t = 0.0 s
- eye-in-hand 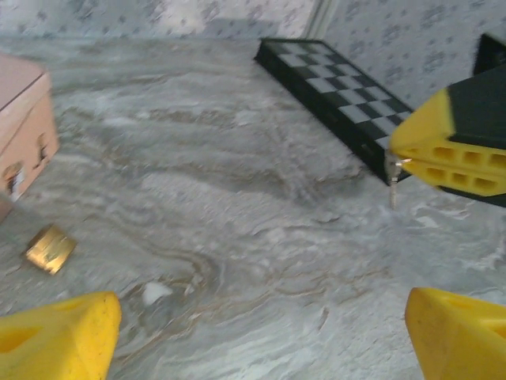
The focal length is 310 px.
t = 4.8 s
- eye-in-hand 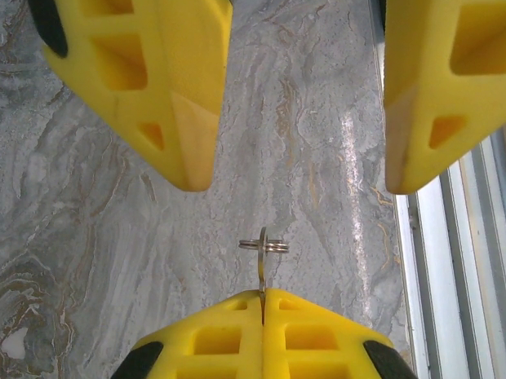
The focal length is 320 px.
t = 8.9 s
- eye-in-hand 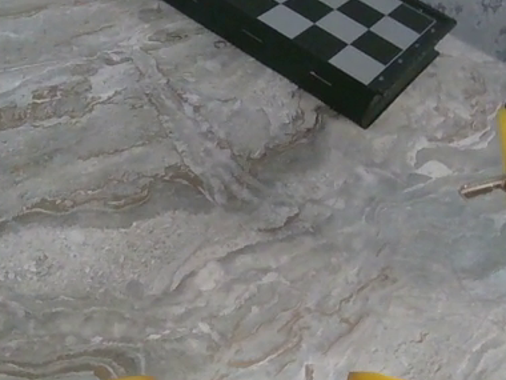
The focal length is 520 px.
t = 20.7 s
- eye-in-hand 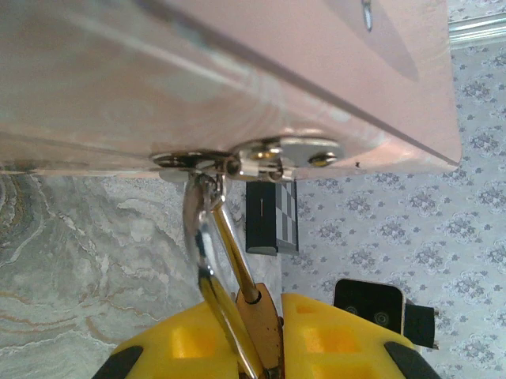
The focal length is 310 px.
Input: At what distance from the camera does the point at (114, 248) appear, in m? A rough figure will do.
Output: That's 0.17 meters.
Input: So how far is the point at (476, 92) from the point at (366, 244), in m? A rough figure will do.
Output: Just about 0.40 meters.
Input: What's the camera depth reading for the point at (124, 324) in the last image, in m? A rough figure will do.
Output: It's about 0.18 meters away.
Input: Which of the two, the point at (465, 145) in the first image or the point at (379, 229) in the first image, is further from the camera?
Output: Farther: the point at (379, 229) in the first image
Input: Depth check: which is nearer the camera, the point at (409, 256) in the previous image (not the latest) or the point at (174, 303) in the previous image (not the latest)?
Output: The point at (174, 303) in the previous image (not the latest) is the nearer one.
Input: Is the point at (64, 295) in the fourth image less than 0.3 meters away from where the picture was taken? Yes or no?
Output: Yes.
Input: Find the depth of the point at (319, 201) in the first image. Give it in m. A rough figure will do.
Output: I'd say 0.38 meters.
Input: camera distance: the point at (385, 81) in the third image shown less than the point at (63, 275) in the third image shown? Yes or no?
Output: No.
